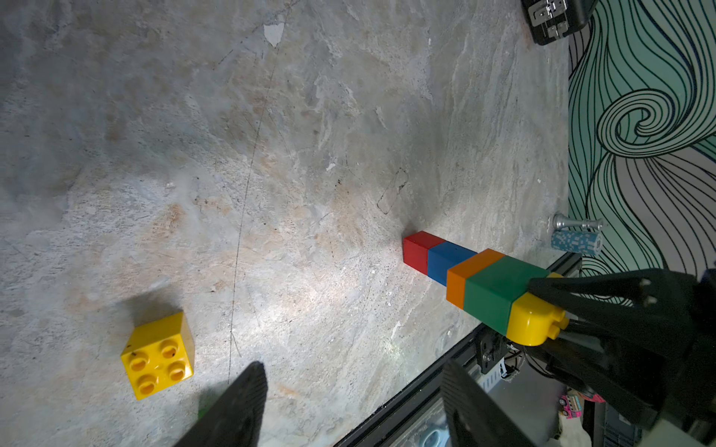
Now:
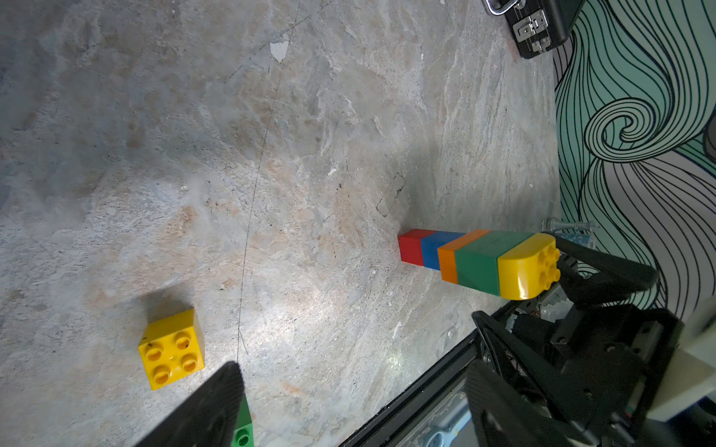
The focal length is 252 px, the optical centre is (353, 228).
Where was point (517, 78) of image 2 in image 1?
[529, 66]
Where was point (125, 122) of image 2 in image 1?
[103, 113]
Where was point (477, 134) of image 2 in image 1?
[485, 127]
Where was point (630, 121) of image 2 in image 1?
[647, 114]
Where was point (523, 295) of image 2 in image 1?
moved
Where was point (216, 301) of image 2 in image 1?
[206, 303]
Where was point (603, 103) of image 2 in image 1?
[619, 94]
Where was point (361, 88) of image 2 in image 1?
[363, 76]
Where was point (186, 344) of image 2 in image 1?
[172, 353]
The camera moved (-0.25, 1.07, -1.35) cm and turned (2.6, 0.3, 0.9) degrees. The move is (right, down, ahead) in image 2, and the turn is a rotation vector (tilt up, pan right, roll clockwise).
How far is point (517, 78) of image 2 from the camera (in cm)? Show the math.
In image 1: (529, 66)
Lens distortion: small, but non-square pixels can throw off triangulation
Estimated depth ~ 44.0 cm
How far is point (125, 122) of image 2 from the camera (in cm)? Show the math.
In image 1: (103, 113)
Lens distortion: small
Corrected for the turn = (103, 113) rotated by (-2.6, -0.3, -0.9) degrees = (104, 130)
Shift in x = 104 - 125 = -21 px
Pixels from centre = 104 - 353 = -249 px
Depth = (focal length * move right - pixels from centre * move ahead) / shift = (252 * (-0.25) - (-249) * (-1.35)) / (-21) = (-63 - 336.15) / (-21) = -399.15 / (-21) = 19.0 cm
